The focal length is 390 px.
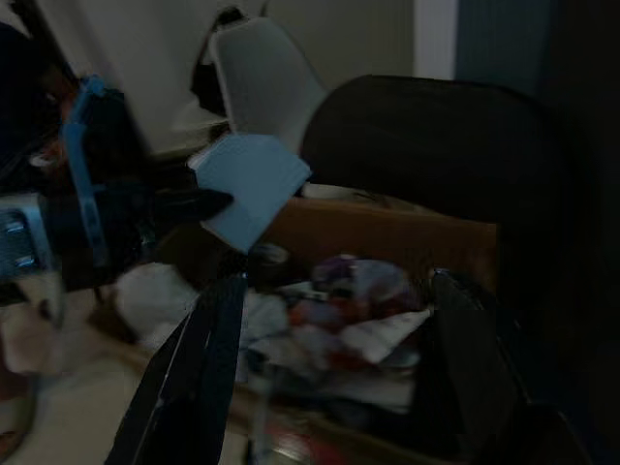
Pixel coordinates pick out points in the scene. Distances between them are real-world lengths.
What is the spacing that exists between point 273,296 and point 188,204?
0.19m

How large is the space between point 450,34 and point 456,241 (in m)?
0.27

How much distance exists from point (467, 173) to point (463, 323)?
1.521ft

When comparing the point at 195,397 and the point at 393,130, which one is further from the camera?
the point at 393,130

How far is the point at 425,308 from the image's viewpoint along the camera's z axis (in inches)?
17.72

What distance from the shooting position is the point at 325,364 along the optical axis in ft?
1.34

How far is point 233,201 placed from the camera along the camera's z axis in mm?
360

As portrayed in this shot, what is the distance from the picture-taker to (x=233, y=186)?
1.176 ft

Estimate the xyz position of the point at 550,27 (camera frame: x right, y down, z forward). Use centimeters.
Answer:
(31.0, -25.4, 50.4)

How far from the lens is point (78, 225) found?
0.28 m

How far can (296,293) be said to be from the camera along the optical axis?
48.3cm

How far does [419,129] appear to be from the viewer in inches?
21.49

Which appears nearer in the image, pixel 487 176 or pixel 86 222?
pixel 86 222

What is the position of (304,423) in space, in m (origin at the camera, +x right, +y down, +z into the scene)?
(-0.003, 0.174, 0.348)

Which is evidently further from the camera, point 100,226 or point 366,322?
point 366,322

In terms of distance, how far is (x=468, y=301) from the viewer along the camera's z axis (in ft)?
0.29

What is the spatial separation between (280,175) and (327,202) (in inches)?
7.84
